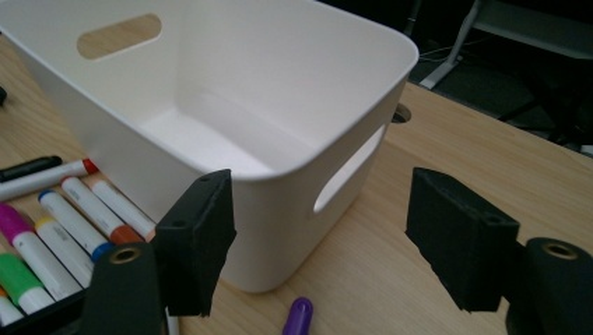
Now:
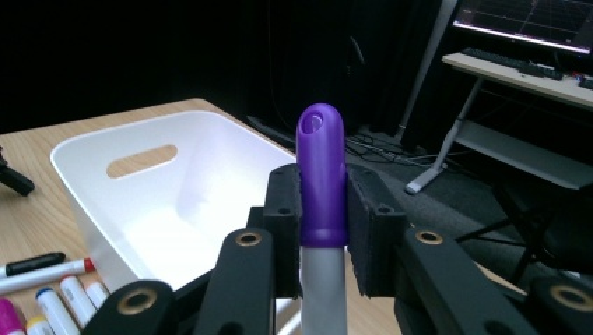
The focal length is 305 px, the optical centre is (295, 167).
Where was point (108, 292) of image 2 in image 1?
[116, 189]
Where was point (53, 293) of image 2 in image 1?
[57, 195]
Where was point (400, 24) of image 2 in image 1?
out of view
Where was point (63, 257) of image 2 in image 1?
[59, 160]
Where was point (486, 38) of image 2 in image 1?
out of view
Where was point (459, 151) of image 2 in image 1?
[476, 40]
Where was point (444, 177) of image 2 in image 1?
[459, 71]
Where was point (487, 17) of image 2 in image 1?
out of view
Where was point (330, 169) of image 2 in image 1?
moved
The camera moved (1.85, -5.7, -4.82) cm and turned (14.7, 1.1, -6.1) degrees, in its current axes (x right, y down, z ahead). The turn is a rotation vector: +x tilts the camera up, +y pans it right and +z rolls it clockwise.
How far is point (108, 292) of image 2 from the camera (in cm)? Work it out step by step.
Same point in image 1: (116, 189)
Lens distortion: small
Without the rotation = (116, 189) rotated by (-14.7, -1.1, 6.1) degrees = (94, 250)
Parallax in y = 250 - 292 = -42 px
Pixels from centre = 250 - 167 = 83 px
Depth = (focal length * move down - pixels from centre * move ahead) / parallax = (305 * (-5.7) - 83 * (-4.82)) / (-42) = (-1738.5 - (-400.06)) / (-42) = -1338.44 / (-42) = 31.9 cm
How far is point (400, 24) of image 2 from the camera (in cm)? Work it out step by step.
Same point in image 1: out of view, so can't triangulate
Depth ~ 186.0 cm
